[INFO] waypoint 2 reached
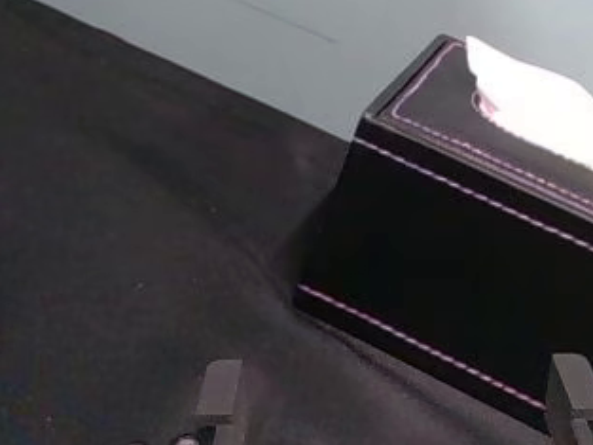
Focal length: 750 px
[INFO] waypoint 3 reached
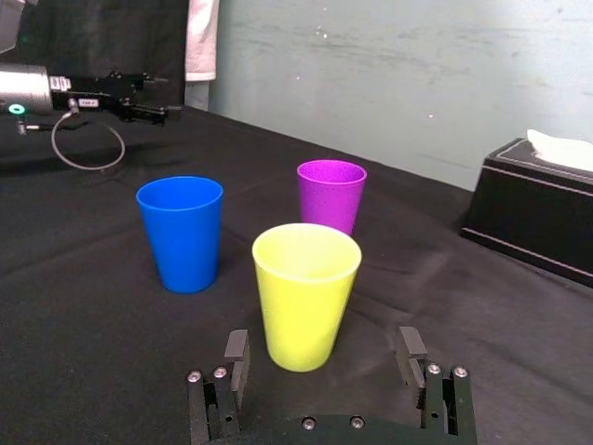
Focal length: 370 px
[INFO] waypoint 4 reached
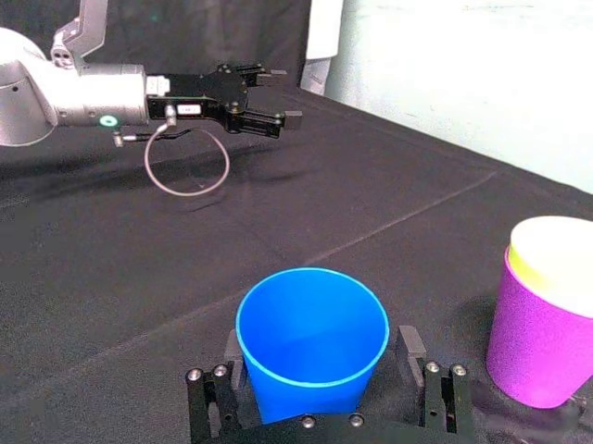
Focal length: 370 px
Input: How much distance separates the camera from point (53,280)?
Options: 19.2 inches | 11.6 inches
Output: 11.6 inches
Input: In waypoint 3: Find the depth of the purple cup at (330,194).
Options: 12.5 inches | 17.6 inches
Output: 12.5 inches
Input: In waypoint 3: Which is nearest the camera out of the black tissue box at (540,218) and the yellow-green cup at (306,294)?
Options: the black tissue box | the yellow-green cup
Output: the yellow-green cup
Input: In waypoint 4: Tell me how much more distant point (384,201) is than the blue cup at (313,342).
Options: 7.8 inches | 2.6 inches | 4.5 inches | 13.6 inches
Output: 7.8 inches
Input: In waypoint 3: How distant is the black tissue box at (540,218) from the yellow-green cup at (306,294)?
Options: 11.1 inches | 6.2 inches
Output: 11.1 inches
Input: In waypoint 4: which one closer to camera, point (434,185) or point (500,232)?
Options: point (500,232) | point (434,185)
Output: point (500,232)
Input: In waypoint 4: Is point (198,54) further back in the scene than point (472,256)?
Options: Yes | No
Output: Yes
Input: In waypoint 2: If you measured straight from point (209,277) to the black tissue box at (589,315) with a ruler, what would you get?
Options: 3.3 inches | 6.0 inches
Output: 6.0 inches
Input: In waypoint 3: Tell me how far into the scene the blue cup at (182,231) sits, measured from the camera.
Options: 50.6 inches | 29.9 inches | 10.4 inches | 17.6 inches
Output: 10.4 inches
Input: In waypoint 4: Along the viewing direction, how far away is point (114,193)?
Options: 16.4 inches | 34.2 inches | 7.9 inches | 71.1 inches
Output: 16.4 inches
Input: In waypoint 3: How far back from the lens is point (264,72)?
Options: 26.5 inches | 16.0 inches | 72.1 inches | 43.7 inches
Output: 43.7 inches
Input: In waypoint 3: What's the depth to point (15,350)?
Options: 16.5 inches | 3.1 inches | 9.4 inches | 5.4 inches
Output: 9.4 inches
